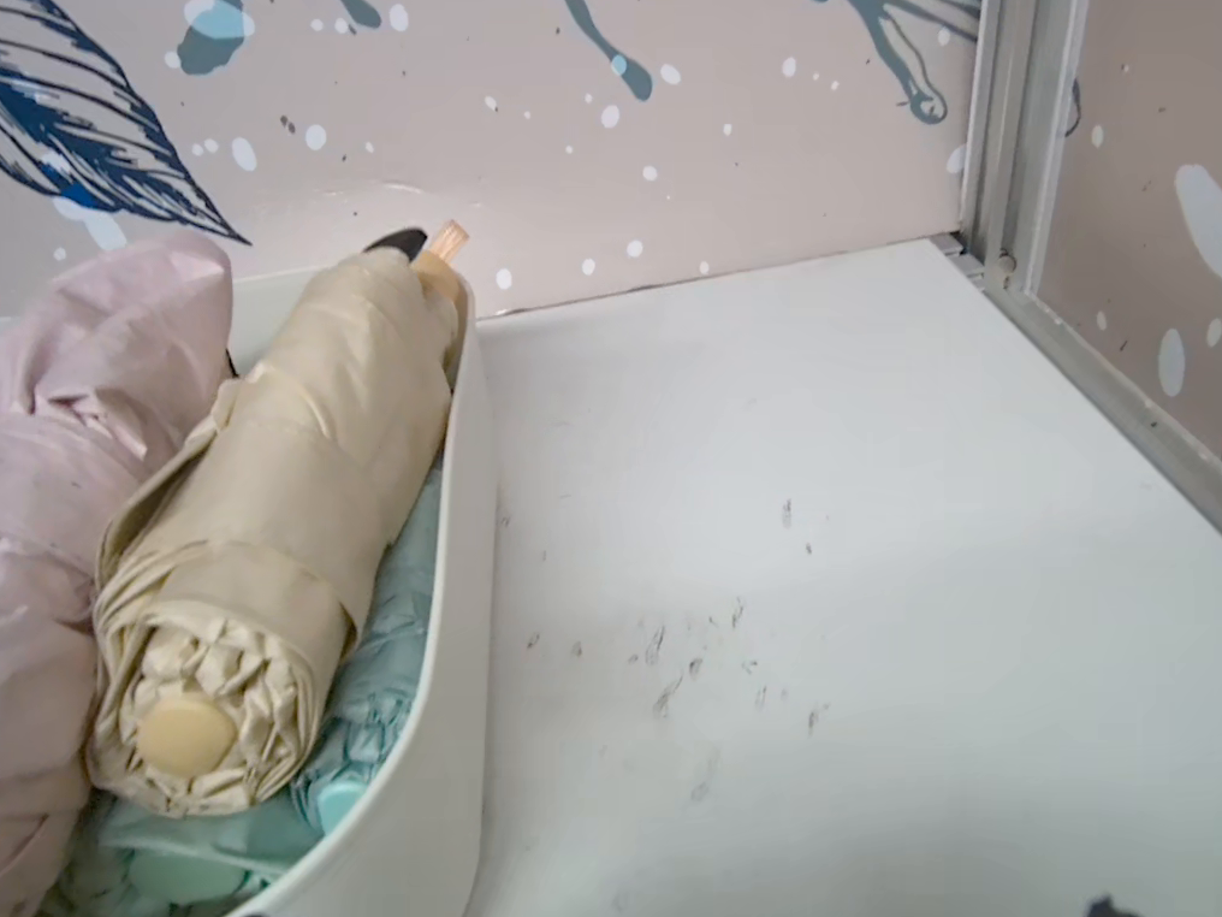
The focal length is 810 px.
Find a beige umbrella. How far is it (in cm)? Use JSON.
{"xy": [237, 562], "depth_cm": 15.4}
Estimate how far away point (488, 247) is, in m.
0.48
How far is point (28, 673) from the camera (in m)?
0.15
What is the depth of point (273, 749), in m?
0.16
